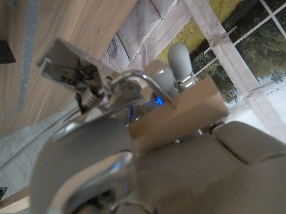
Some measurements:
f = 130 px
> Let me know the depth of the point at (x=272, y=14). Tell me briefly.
Around 0.239 metres.
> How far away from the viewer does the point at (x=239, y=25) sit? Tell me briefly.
Looks like 0.278 metres.
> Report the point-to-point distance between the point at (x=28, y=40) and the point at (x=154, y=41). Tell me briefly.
Around 0.314 metres, point to point.
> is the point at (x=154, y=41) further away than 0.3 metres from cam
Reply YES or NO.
YES
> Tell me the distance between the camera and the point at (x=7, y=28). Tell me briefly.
0.260 metres or so.
